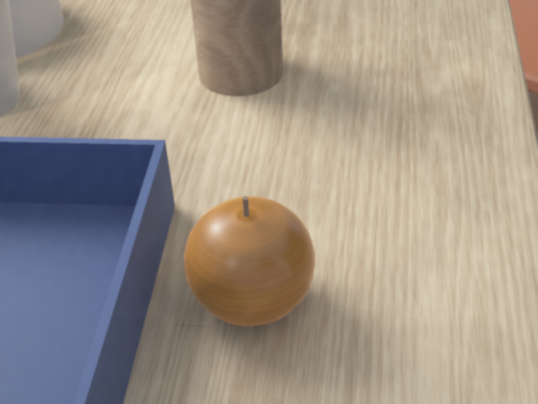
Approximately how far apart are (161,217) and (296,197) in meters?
0.080

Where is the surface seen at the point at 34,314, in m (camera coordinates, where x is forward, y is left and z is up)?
(0.392, 0.113, -0.054)

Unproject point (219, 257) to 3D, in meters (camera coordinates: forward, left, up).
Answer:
(0.352, 0.021, -0.024)

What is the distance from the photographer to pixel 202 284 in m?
0.359

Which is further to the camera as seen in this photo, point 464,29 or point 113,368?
point 464,29

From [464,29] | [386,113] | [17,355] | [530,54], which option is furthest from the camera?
[530,54]

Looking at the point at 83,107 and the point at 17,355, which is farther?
the point at 83,107

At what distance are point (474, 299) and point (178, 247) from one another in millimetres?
153

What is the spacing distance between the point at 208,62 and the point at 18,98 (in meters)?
0.130

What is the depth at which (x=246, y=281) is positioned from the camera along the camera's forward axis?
13.76 inches

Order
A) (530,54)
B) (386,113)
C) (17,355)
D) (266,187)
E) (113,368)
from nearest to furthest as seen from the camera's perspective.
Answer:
(113,368) < (17,355) < (266,187) < (386,113) < (530,54)

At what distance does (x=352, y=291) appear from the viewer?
0.400m

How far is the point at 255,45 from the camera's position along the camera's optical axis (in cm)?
51.4

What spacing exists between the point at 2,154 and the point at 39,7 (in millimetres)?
186

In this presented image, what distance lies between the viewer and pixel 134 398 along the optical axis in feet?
1.169

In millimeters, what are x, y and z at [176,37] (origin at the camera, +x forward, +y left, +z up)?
(599, 68, 121)

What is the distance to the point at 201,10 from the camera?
505mm

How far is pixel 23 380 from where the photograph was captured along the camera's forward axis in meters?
0.363

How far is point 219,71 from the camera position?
0.526m

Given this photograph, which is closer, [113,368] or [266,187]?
[113,368]

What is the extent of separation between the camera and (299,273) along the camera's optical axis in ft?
1.179

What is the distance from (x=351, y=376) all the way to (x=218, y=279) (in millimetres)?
74

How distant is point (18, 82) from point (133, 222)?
0.765 feet
